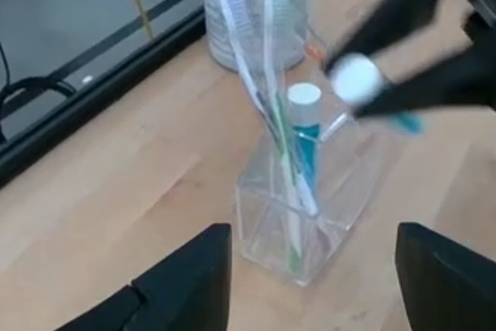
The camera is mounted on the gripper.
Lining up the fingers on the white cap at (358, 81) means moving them 1.3 inches right and 0.4 inches up.
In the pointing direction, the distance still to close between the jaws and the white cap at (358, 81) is 5.1 inches.
